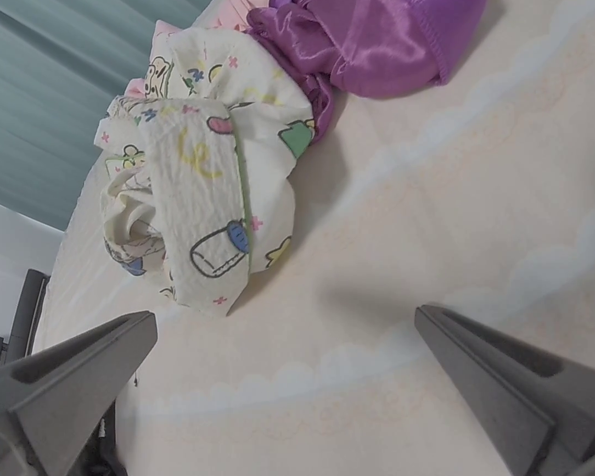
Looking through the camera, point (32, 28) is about 0.824 m away.
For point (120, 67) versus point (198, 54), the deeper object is point (120, 67).
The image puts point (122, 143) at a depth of 0.166 m.
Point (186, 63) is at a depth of 0.161 m.
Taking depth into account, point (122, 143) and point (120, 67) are 1.540 m apart.
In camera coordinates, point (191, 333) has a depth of 0.203 m.
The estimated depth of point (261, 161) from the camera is 0.128 m.
